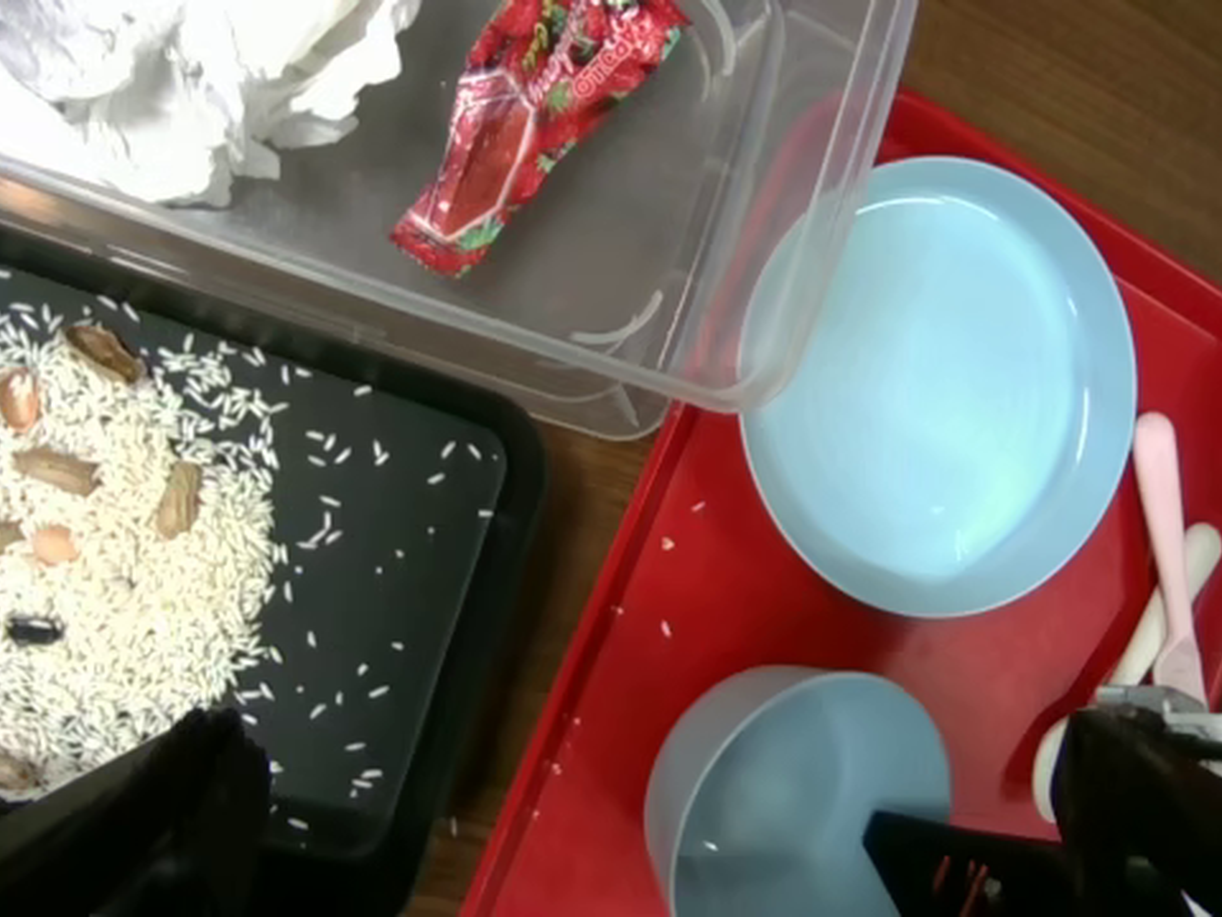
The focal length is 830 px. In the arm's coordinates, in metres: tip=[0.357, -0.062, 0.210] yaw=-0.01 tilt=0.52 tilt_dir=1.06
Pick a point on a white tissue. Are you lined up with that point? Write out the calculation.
White tissue: at (248, 77)
Spot straight below the gripper: (504, 549)
Error right in the image: about -0.081 m
Error up in the image: about 0.149 m
Image right, in the arm's axes = (cos(yaw), sin(yaw)) = (cos(-0.01), sin(-0.01)) = (1.000, -0.010)
Image up, in the arm's axes = (-sin(yaw), cos(yaw)) = (0.010, 1.000)
Move = error right * image right + error up * image up = -0.081 * (1.000, -0.010) + 0.149 * (0.010, 1.000) = (-0.080, 0.150) m
Goal = tip + move = (0.357, -0.062) + (-0.080, 0.150) = (0.277, 0.088) m
Distance to move = sqrt((-0.080)^2 + 0.150^2) = 0.170 m
Lined up (within 0.02 m)? 0.170 >= 0.02, so no
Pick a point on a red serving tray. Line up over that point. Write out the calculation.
Red serving tray: at (714, 607)
Spot straight below the gripper: (504, 549)
Error right in the image: about 0.082 m
Error up in the image: about -0.025 m
Image right, in the arm's axes = (cos(yaw), sin(yaw)) = (cos(-0.01), sin(-0.01)) = (1.000, -0.010)
Image up, in the arm's axes = (-sin(yaw), cos(yaw)) = (0.010, 1.000)
Move = error right * image right + error up * image up = 0.082 * (1.000, -0.010) + (-0.025) * (0.010, 1.000) = (0.082, -0.026) m
Goal = tip + move = (0.357, -0.062) + (0.082, -0.026) = (0.439, -0.088) m
Distance to move = sqrt(0.082^2 + (-0.026)^2) = 0.086 m
Already lined up (within 0.02 m)? 0.086 >= 0.02, so no
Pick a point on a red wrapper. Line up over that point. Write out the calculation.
Red wrapper: at (566, 52)
Spot straight below the gripper: (504, 549)
Error right in the image: about 0.018 m
Error up in the image: about 0.177 m
Image right, in the arm's axes = (cos(yaw), sin(yaw)) = (cos(-0.01), sin(-0.01)) = (1.000, -0.010)
Image up, in the arm's axes = (-sin(yaw), cos(yaw)) = (0.010, 1.000)
Move = error right * image right + error up * image up = 0.018 * (1.000, -0.010) + 0.177 * (0.010, 1.000) = (0.020, 0.177) m
Goal = tip + move = (0.357, -0.062) + (0.020, 0.177) = (0.377, 0.115) m
Distance to move = sqrt(0.020^2 + 0.177^2) = 0.178 m
Already lined up (within 0.02 m)? 0.178 >= 0.02, so no
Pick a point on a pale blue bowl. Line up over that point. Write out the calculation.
Pale blue bowl: at (940, 441)
Spot straight below the gripper: (504, 549)
Error right in the image: about 0.182 m
Error up in the image: about 0.042 m
Image right, in the arm's axes = (cos(yaw), sin(yaw)) = (cos(-0.01), sin(-0.01)) = (1.000, -0.010)
Image up, in the arm's axes = (-sin(yaw), cos(yaw)) = (0.010, 1.000)
Move = error right * image right + error up * image up = 0.182 * (1.000, -0.010) + 0.042 * (0.010, 1.000) = (0.182, 0.040) m
Goal = tip + move = (0.357, -0.062) + (0.182, 0.040) = (0.539, -0.022) m
Distance to move = sqrt(0.182^2 + 0.040^2) = 0.186 m
Already lined up (within 0.02 m)? 0.186 >= 0.02, so no
